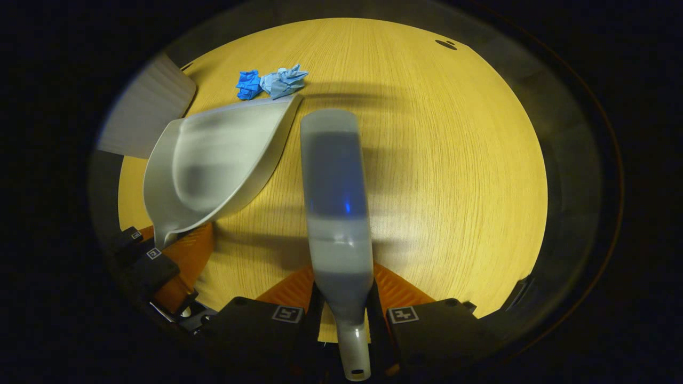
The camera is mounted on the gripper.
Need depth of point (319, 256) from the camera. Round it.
About 0.09 m from the camera.

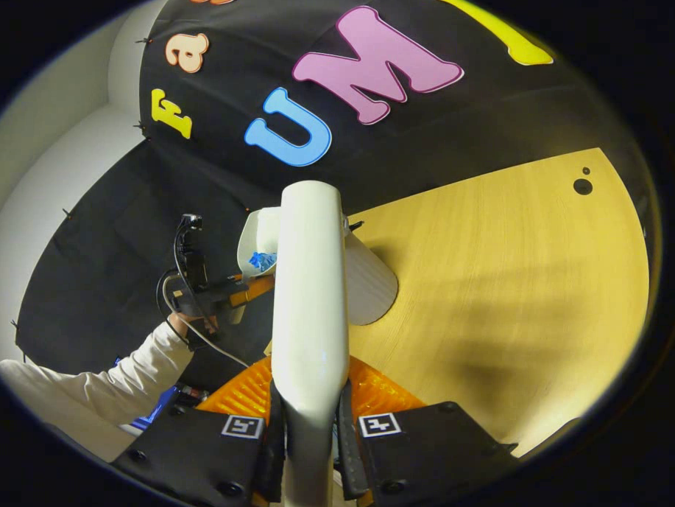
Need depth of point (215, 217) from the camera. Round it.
About 1.73 m from the camera.

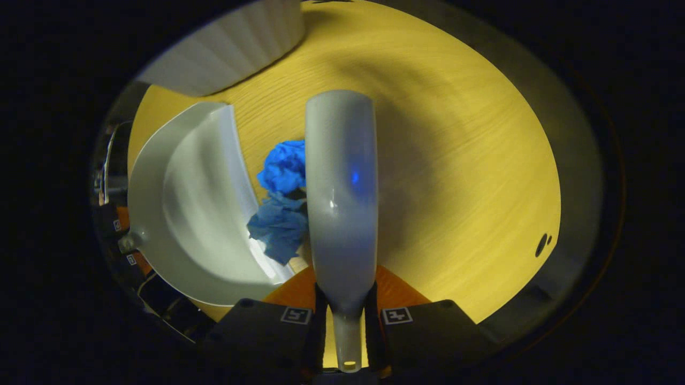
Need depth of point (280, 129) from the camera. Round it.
About 0.14 m from the camera.

